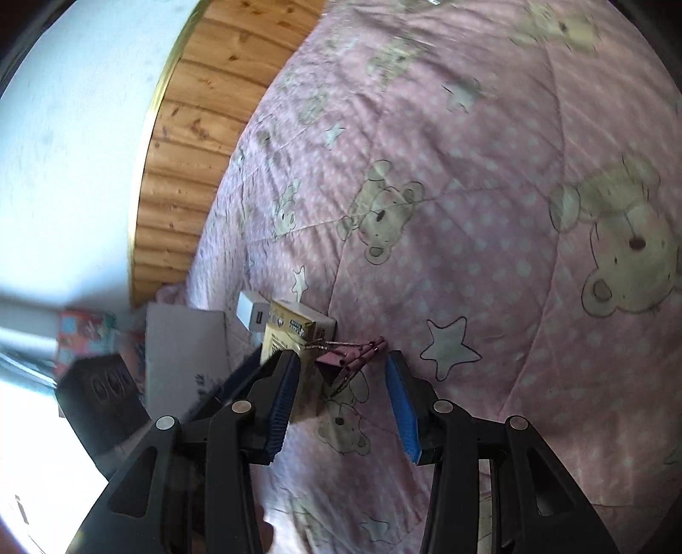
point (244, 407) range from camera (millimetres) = 77
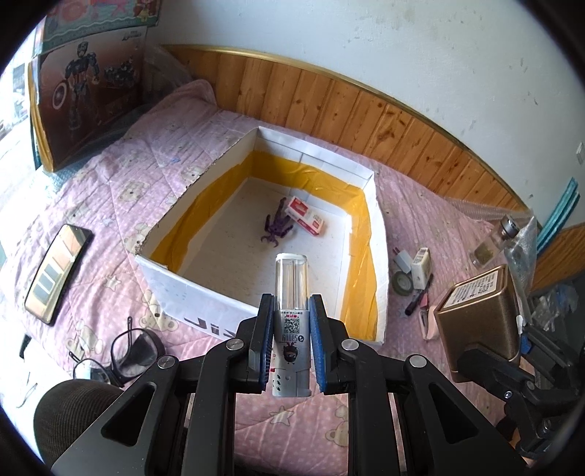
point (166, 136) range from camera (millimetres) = 477
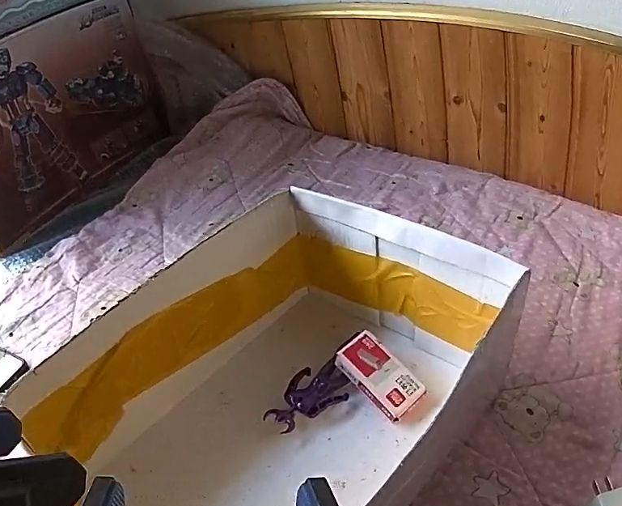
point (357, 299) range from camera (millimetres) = 455
